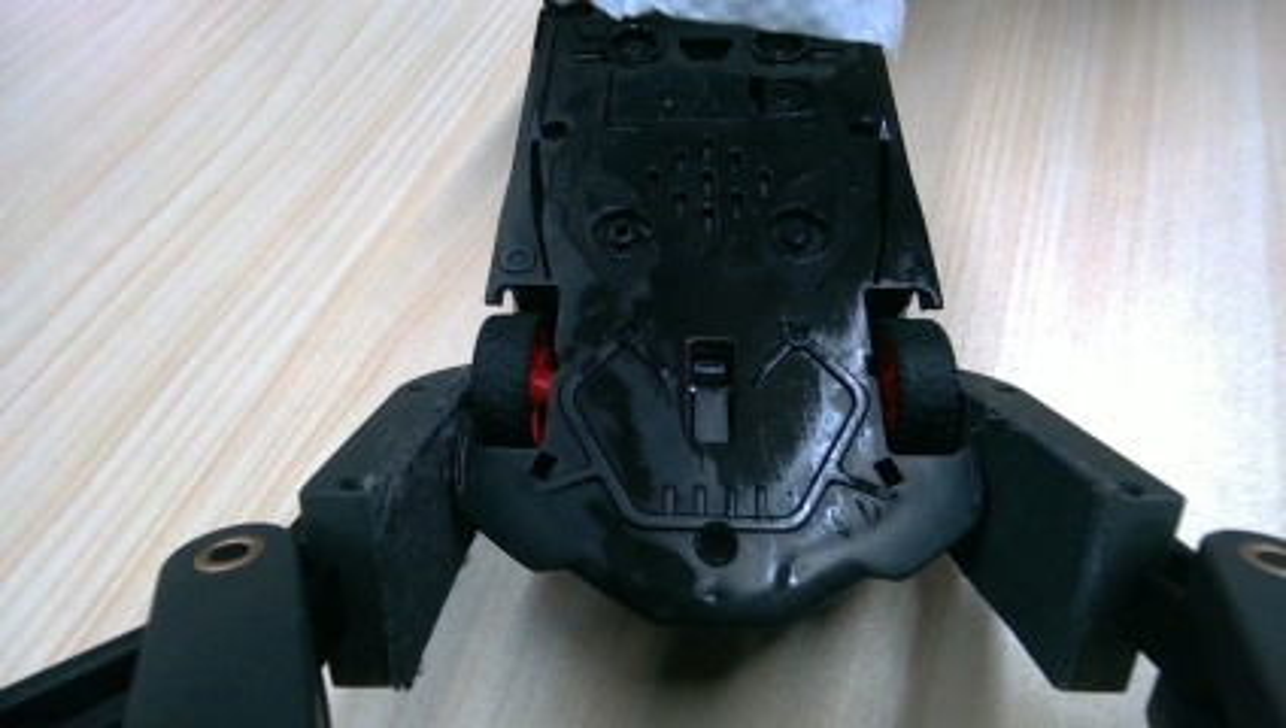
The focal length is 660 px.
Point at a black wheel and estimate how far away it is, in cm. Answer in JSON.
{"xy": [923, 401], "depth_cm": 7.9}
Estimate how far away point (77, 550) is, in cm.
13.6
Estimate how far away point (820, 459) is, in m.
0.076
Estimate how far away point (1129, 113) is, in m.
0.142
